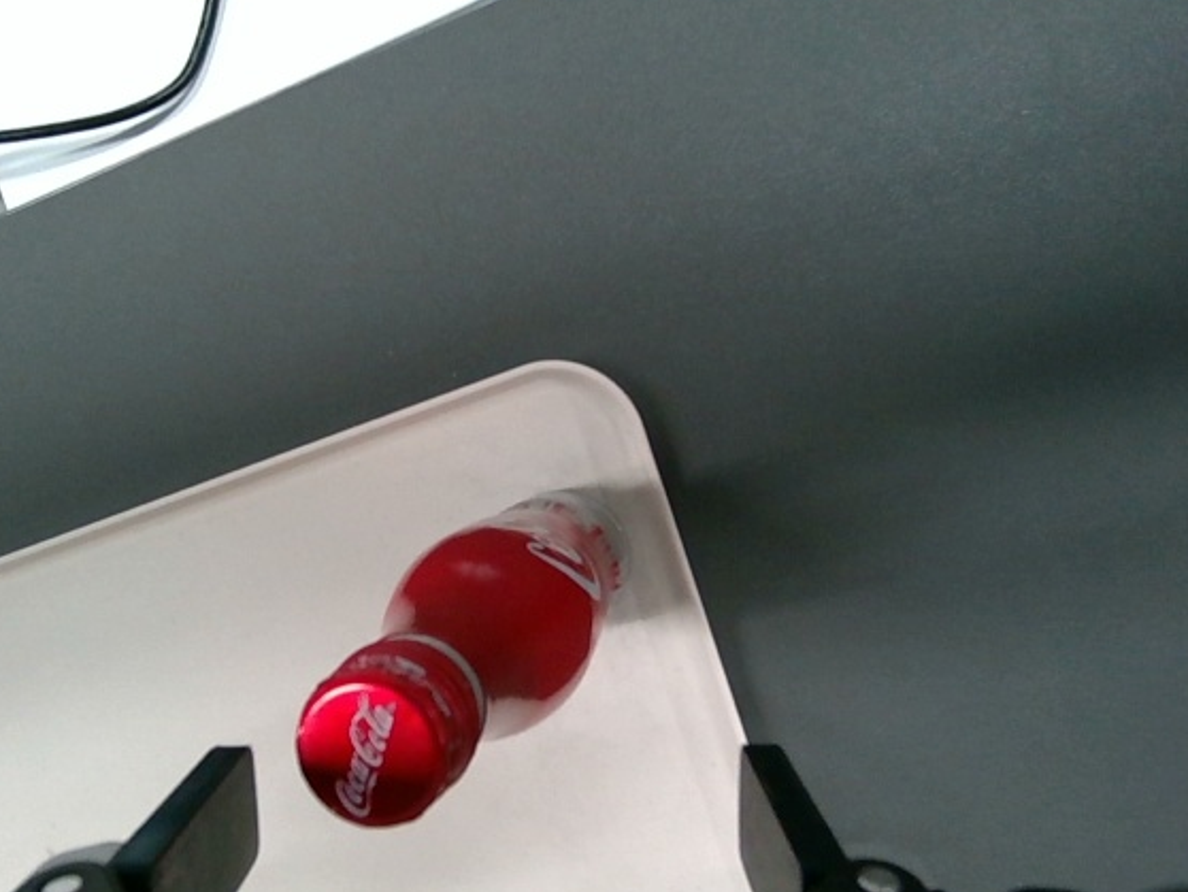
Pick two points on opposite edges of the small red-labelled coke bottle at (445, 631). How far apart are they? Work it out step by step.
Actual span ~ 4.2 cm
Edge pixels: (403, 578), (522, 729)
Apparent span = sqrt((522 - 403)**2 + (729 - 578)**2) = 192 px
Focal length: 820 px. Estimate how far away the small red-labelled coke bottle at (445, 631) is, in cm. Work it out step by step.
Depth = focal length * actual span / apparent span = 820 * 4.2 / 192 = 17.9 cm
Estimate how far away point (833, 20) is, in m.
0.279
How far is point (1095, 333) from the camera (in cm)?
27.3
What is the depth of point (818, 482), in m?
0.290
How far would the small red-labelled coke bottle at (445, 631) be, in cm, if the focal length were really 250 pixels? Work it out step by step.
Depth = focal length * actual span / apparent span = 250 * 4.2 / 192 = 5.5 cm
